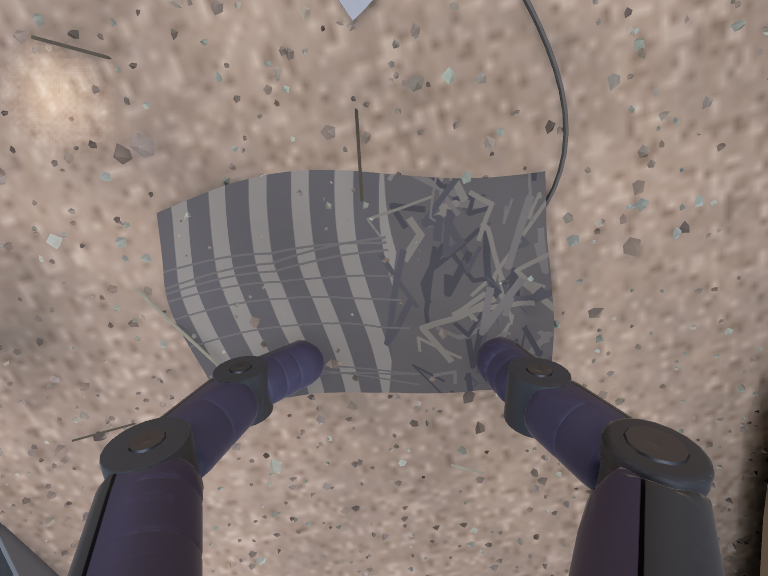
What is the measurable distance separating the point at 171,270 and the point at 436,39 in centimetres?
15.1

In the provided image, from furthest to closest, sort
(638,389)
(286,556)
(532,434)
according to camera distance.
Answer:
(286,556), (638,389), (532,434)

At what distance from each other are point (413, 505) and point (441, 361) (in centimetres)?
9.8

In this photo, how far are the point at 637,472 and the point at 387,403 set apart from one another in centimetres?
13.6

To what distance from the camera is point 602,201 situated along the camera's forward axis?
0.543ft

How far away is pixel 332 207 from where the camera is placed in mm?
164

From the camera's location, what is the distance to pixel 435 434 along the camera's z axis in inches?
7.99

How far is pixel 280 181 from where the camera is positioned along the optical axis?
6.30 inches

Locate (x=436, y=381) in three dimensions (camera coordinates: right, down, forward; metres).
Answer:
(0.027, 0.049, 0.192)

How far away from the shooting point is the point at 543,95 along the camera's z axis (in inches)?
5.98

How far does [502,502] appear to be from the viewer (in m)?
0.22

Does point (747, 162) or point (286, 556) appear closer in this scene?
point (747, 162)

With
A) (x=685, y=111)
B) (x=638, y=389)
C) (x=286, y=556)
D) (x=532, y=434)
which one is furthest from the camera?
(x=286, y=556)

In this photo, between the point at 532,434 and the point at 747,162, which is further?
the point at 747,162

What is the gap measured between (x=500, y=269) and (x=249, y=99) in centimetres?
13.2

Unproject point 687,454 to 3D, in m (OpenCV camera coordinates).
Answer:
(0.061, 0.033, 0.073)

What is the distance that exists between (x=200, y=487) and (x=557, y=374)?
9.5 cm

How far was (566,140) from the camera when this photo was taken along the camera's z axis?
0.16 meters

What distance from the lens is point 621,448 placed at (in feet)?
0.25

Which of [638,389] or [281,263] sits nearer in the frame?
[281,263]

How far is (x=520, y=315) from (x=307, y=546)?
19.1 cm

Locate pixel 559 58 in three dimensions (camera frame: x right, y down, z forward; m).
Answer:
(0.071, -0.092, 0.148)

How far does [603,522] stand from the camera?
0.06m
